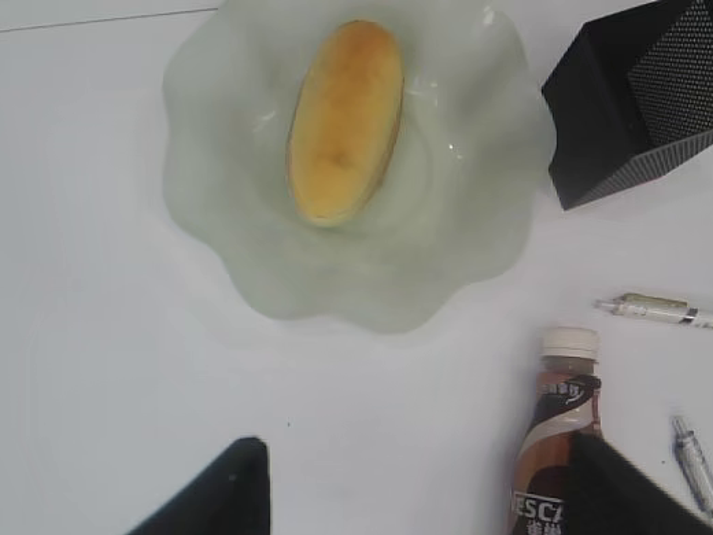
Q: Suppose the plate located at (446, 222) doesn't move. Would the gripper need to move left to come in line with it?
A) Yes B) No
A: B
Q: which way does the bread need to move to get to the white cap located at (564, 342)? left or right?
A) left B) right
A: B
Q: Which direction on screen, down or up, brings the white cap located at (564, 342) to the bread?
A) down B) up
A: B
